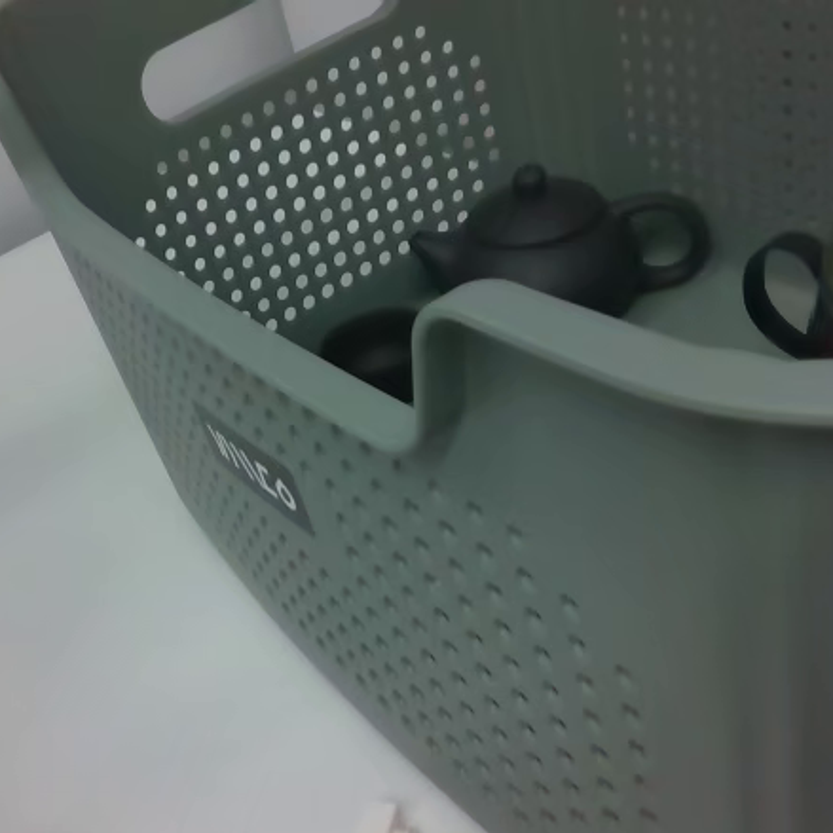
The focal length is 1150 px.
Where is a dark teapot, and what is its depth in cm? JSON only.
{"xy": [547, 232], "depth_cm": 45.3}
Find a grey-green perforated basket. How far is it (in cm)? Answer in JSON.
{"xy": [589, 573], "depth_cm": 17.5}
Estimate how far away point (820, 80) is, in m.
0.405
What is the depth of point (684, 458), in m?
0.140
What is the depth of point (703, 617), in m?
0.158
